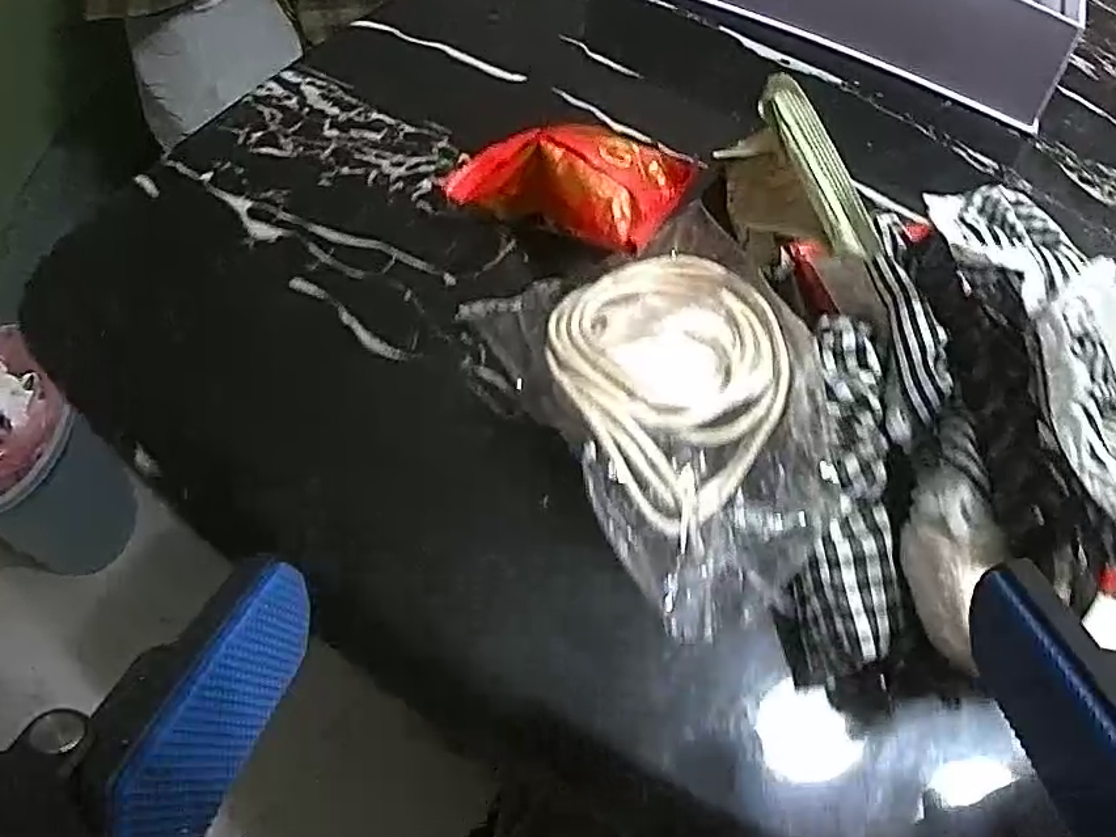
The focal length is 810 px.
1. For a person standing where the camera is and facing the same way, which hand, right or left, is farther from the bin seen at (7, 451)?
right
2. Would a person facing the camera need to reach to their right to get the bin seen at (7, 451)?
yes
